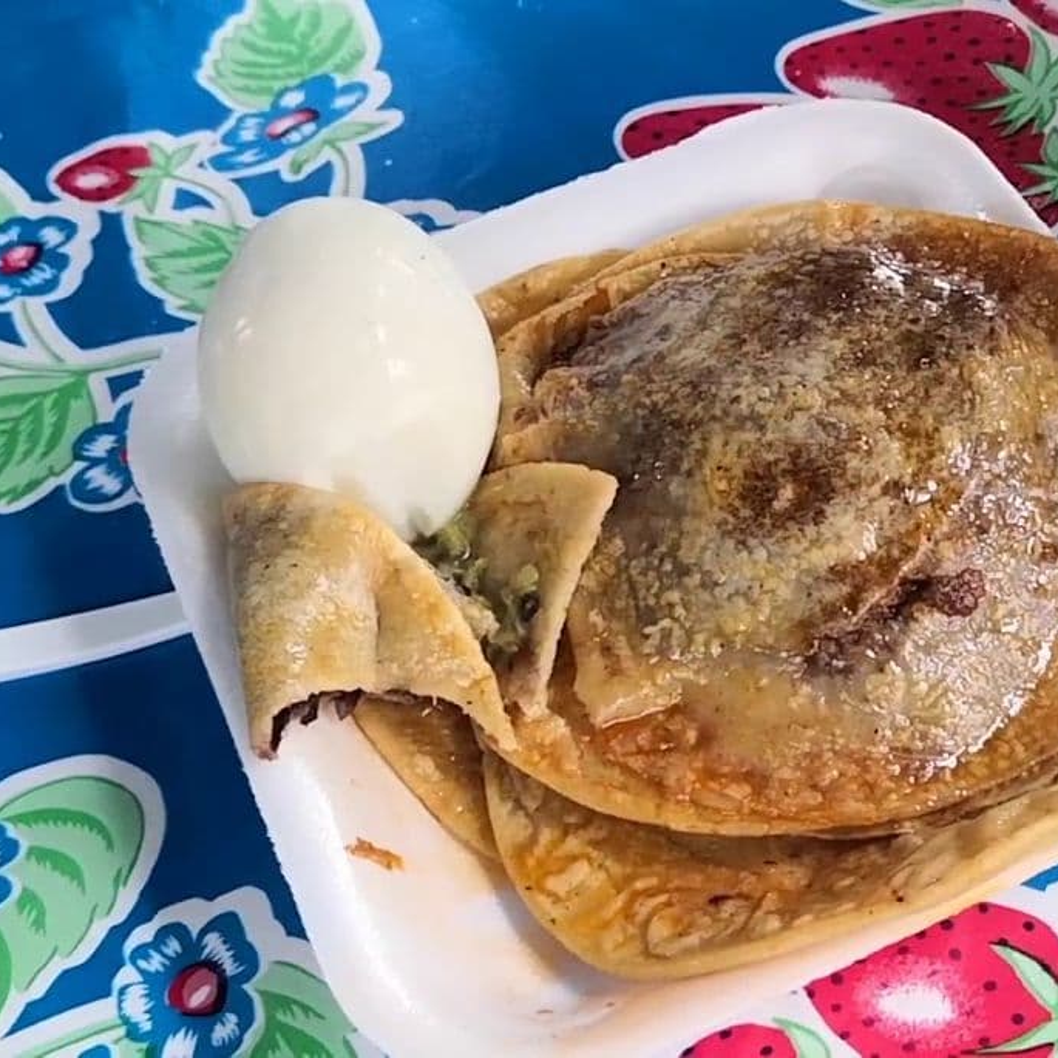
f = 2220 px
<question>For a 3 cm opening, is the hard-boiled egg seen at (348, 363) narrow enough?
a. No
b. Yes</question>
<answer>a</answer>
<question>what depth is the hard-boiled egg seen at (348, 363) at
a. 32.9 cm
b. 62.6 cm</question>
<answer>a</answer>
